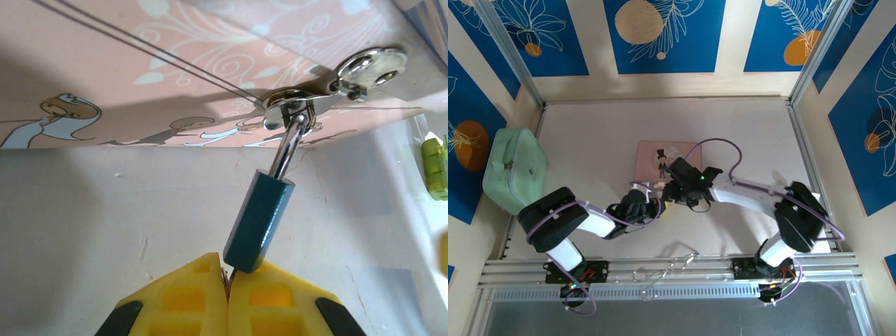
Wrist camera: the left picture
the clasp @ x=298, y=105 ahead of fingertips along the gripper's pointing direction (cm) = 0.6
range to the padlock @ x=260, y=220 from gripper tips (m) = 0.034
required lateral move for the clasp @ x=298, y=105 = right
